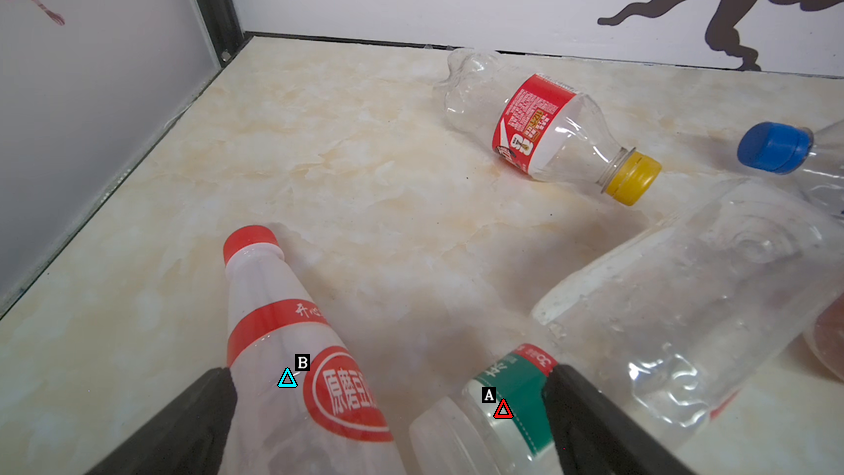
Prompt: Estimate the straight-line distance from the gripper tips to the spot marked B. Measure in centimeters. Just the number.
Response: 4.0

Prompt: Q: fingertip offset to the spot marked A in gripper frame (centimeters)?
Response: right: 4.0; down: 2.0; forward: 0.7

